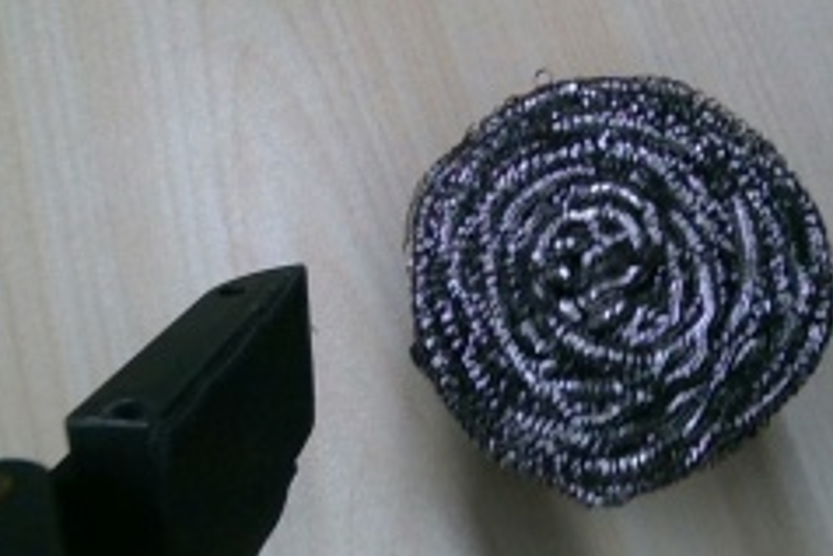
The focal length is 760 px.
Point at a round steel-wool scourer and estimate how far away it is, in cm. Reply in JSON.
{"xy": [624, 284], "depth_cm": 9.5}
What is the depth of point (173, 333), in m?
0.076
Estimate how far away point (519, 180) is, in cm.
10.0
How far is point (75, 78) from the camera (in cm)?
15.0
